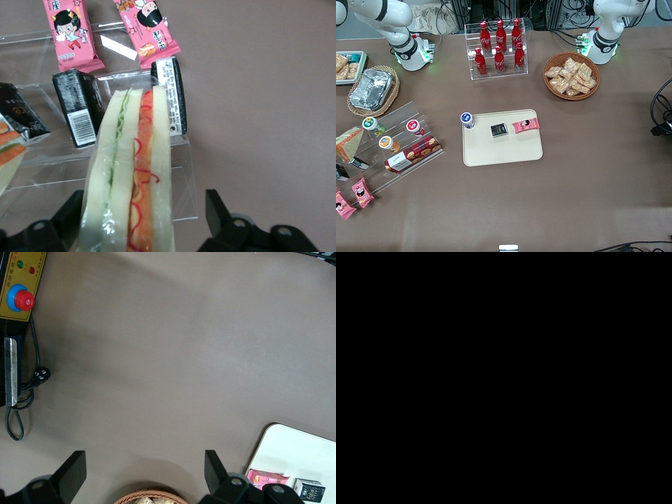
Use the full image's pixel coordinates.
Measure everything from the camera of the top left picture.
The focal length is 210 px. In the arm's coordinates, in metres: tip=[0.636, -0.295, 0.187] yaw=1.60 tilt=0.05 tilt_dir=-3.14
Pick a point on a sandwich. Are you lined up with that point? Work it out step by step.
Sandwich: pixel (131, 174)
Where the gripper would land: (148, 192)
Offset right in the picture ~ -0.008 m
Offset up in the picture ~ 0.020 m
Picture right, in the arm's axes = (cos(yaw), sin(yaw)) = (cos(1.60), sin(1.60)) = (-0.029, 1.000)
Picture up, in the arm's axes = (-sin(yaw), cos(yaw)) = (-1.000, -0.029)
Move = offset right * picture right + offset up * picture up = -0.008 * (-0.029, 1.000) + 0.020 * (-1.000, -0.029) = (-0.020, -0.009) m
Goal = tip + move = (0.636, -0.295) + (-0.020, -0.009) = (0.616, -0.304) m
Distance to move = sqrt((-0.020)**2 + (-0.009)**2) = 0.022 m
Lined up (within 0.02 m)? 0.022 >= 0.02, so no
